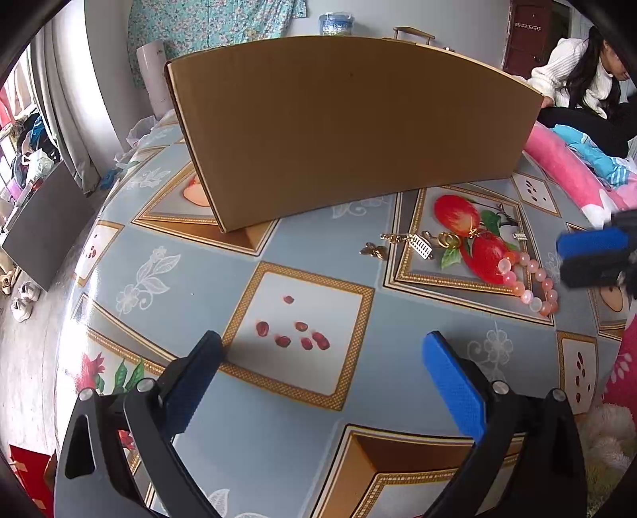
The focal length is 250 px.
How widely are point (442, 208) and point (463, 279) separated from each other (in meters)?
0.068

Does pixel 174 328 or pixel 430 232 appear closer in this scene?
pixel 174 328

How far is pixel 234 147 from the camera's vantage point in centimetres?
11.5

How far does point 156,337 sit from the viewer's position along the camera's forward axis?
0.387 feet

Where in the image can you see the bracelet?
[530,279]

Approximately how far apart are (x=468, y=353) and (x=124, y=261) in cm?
24.4

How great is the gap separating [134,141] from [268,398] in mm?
1782

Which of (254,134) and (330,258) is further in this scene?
(330,258)

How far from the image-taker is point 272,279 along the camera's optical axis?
0.462 feet

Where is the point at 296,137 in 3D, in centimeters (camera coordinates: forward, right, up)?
(12.2, -1.3, 7.3)

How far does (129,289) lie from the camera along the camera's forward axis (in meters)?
0.136

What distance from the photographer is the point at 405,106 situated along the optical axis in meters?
0.121

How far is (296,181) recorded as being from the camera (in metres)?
0.149

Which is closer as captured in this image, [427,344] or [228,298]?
[427,344]

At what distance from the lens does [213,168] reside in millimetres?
121

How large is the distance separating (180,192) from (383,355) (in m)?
0.212

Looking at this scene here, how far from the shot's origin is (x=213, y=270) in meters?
0.145

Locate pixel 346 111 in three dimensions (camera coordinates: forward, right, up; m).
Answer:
(0.116, 0.015, 0.088)
